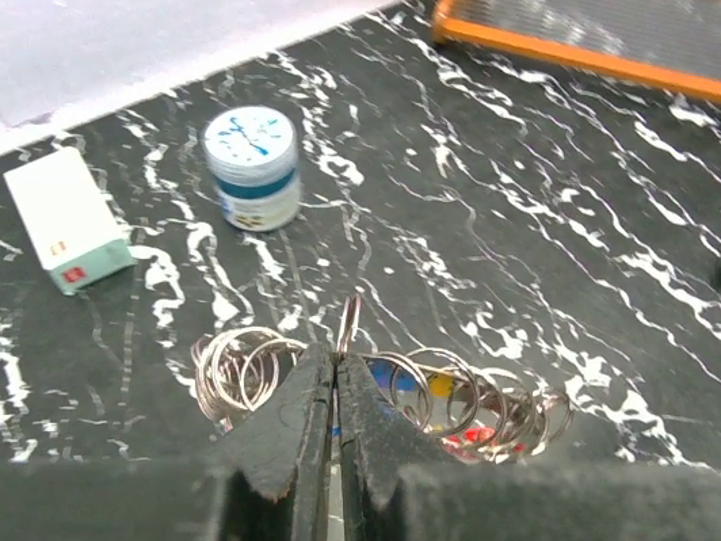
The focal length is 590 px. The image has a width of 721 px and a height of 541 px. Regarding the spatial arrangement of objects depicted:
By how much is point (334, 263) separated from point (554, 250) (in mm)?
165

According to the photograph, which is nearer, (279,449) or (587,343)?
(279,449)

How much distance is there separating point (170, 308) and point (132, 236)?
3.09 inches

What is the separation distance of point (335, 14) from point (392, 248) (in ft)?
1.017

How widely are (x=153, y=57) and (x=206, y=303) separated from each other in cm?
27.4

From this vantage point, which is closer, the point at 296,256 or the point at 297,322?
the point at 297,322

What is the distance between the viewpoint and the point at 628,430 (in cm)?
36.1

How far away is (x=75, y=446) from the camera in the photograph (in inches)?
13.94

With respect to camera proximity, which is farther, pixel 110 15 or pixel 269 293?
pixel 110 15

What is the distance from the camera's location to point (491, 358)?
390 mm

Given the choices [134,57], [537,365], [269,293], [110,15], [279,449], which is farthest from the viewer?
[134,57]

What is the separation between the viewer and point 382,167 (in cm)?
49.4

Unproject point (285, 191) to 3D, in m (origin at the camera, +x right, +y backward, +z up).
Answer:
(-0.055, -0.430, 0.057)

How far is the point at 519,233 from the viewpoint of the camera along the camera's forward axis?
45.2cm

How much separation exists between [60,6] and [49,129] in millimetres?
108

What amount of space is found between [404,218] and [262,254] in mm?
114

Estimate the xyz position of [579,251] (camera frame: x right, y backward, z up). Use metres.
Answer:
(0.163, -0.442, 0.014)

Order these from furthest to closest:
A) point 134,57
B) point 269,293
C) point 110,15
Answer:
1. point 134,57
2. point 110,15
3. point 269,293

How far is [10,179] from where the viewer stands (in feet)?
1.451

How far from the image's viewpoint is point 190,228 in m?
0.457

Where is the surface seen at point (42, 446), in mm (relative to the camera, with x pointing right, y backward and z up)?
(-198, -354, -110)

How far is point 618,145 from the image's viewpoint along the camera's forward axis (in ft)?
1.666

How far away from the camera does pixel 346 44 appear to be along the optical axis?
596 mm
